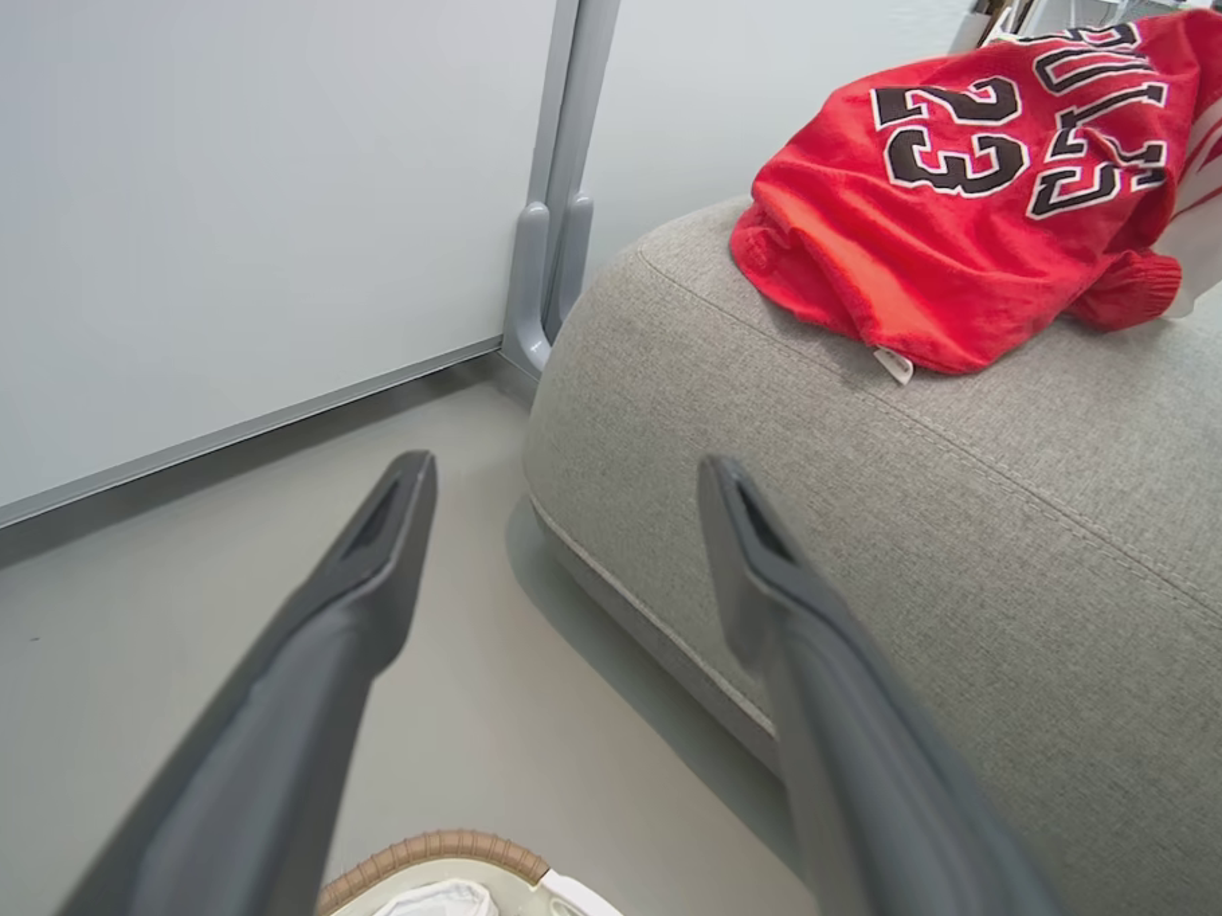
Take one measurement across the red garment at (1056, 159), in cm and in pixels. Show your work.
Actual size ≈ 17.0 cm
Endpoints: (1022, 40), (1105, 328)
Size in the image = √((1105 − 1022)² + (328 − 40)²) = 300 px
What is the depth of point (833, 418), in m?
0.34
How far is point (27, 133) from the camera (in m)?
0.37
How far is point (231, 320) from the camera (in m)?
0.53
